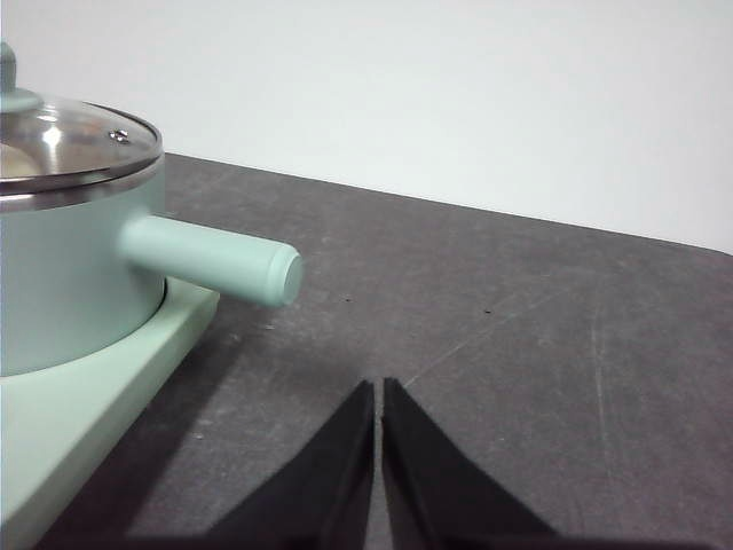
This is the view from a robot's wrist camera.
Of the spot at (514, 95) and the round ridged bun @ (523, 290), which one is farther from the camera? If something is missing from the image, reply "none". none
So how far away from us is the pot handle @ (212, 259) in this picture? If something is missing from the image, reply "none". 23.7 centimeters.
